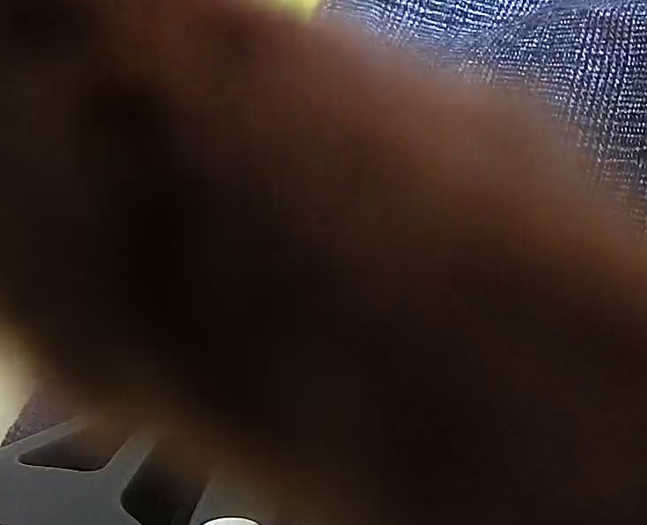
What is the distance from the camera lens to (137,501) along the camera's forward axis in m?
0.066

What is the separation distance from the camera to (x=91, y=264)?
0.083 meters

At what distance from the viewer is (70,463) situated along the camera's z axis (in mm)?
72

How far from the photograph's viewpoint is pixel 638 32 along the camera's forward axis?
13.6cm
